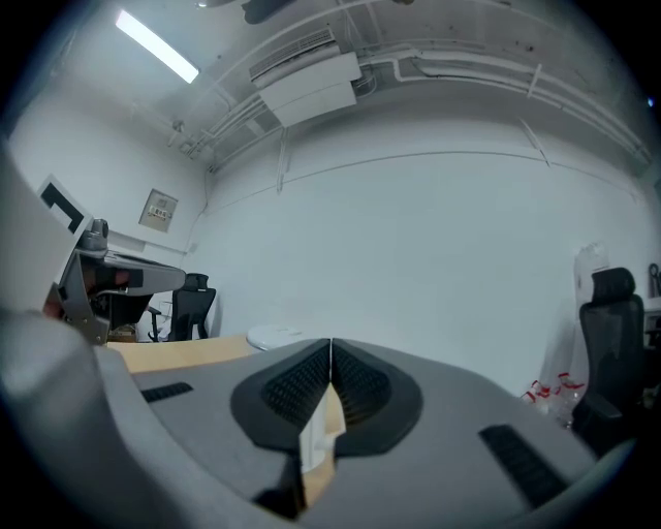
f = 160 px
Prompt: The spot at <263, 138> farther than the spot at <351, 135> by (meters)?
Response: 0.39 m

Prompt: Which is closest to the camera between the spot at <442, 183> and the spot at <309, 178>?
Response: the spot at <442, 183>

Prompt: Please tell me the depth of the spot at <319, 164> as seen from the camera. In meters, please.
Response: 1.20 m

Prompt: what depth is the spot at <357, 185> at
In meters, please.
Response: 1.02 m

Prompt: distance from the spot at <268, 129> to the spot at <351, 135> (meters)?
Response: 1.22 m

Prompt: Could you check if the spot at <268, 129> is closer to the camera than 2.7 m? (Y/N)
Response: Y

